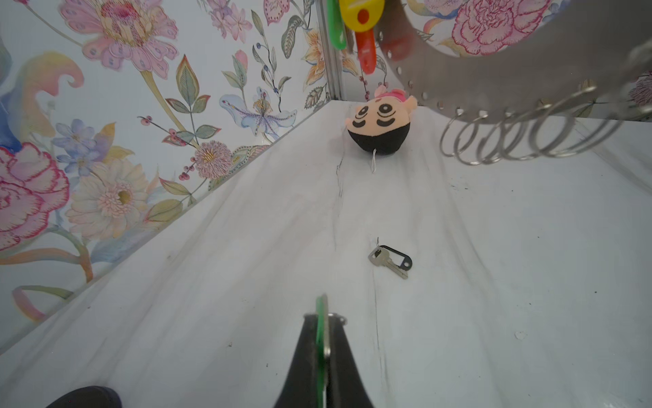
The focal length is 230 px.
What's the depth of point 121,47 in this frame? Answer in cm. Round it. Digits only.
38
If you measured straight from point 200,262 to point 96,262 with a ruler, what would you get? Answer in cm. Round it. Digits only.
22
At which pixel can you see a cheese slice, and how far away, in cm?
not in the image
